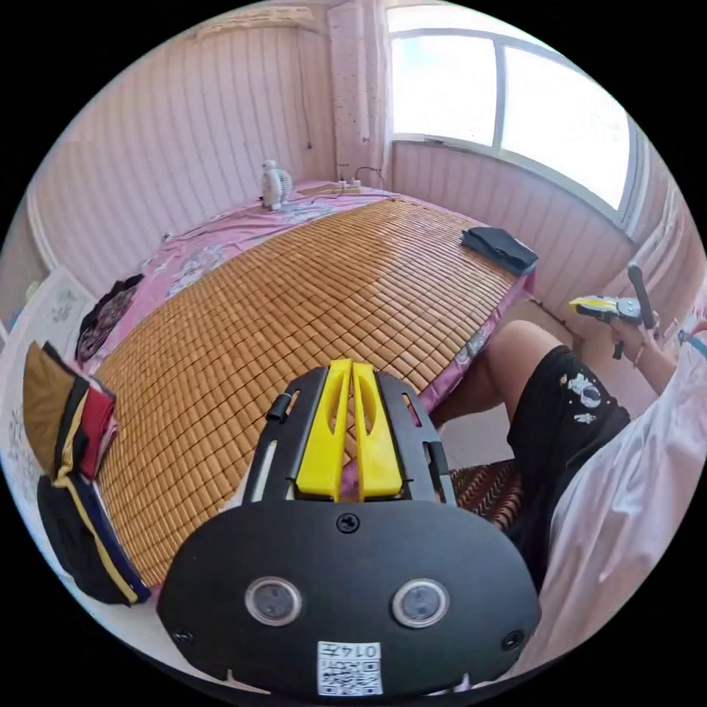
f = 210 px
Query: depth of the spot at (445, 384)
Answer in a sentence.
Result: I'd estimate 489 mm.
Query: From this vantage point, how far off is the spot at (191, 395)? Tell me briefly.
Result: 444 mm or so.
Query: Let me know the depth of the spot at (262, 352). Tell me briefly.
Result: Roughly 512 mm.
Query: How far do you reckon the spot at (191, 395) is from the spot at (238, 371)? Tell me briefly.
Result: Around 153 mm, point to point.
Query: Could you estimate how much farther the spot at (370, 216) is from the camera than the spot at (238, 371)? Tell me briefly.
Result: by 532 mm
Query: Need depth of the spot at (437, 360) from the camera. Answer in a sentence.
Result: The camera is 479 mm from the spot at (437, 360).
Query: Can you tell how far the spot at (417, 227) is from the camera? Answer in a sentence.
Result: The spot at (417, 227) sits about 910 mm away.
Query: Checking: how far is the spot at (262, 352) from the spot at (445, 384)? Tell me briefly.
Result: Approximately 478 mm.
